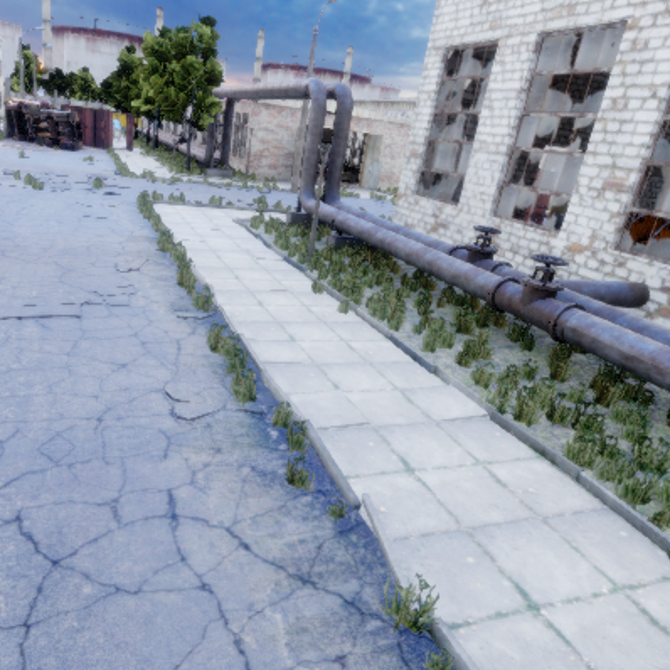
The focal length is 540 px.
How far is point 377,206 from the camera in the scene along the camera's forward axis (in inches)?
1284

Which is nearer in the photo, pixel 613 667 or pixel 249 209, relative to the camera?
pixel 613 667

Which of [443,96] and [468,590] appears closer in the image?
[468,590]

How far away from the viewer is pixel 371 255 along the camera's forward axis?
58.4 feet

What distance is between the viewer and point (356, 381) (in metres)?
8.66

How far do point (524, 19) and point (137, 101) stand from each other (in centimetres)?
3697

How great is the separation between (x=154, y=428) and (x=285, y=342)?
145 inches

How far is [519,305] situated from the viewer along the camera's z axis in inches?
422

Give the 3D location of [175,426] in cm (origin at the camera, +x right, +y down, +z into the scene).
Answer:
(-199, 114, 645)

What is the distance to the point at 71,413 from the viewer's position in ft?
20.6

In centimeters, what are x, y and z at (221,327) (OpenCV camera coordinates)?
(-187, -12, 852)

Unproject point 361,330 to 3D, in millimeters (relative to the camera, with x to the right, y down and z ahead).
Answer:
(458, -79, 10993)

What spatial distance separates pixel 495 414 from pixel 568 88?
20658 mm

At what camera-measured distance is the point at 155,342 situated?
870 cm

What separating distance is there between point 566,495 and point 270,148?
3557 cm

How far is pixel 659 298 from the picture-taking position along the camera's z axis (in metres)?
13.2

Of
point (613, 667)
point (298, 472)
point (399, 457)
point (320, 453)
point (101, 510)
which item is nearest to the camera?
point (613, 667)

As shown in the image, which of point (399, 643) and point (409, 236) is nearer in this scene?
point (399, 643)

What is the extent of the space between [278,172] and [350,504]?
119ft

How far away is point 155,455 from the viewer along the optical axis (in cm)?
583

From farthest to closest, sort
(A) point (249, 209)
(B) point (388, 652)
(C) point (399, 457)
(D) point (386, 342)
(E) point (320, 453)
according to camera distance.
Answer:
(A) point (249, 209), (D) point (386, 342), (C) point (399, 457), (E) point (320, 453), (B) point (388, 652)

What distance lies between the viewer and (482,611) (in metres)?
4.71

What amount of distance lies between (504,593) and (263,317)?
7.04m
